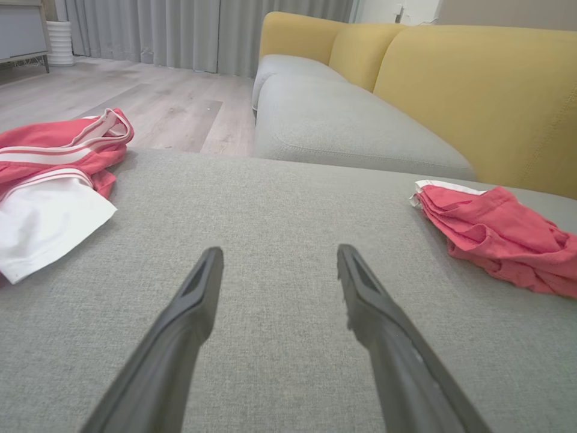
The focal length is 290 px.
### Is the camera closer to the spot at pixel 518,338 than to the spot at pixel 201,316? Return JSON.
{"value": false}

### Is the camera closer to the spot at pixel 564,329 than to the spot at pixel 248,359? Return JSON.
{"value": false}

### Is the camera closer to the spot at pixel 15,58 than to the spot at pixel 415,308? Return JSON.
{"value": false}

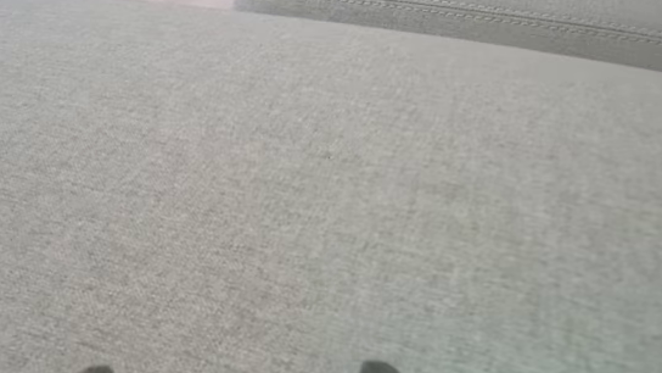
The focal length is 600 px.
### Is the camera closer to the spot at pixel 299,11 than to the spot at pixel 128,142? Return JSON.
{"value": false}

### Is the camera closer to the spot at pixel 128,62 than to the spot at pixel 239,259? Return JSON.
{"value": false}

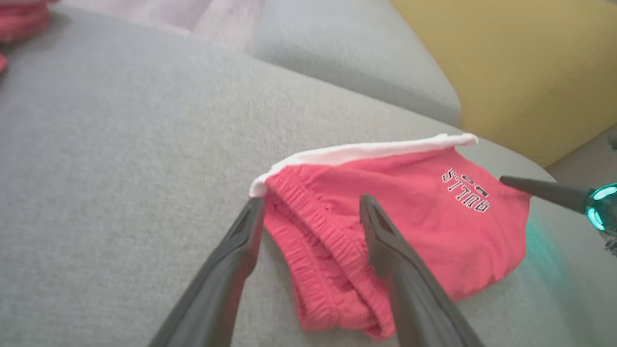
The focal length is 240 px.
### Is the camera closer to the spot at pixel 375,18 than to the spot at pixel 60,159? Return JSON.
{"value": false}

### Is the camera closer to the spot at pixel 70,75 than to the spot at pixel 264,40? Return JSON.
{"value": true}

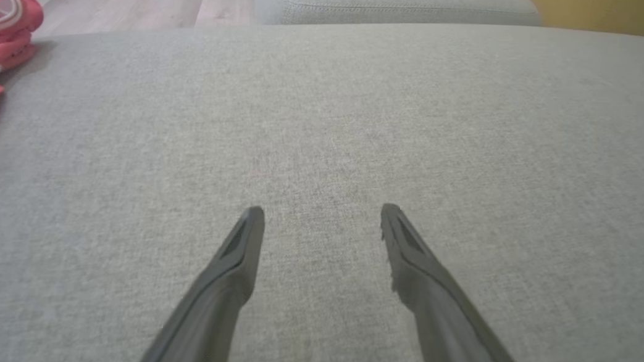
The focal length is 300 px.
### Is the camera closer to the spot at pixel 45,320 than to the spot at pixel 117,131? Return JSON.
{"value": true}

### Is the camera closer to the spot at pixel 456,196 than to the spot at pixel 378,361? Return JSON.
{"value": false}

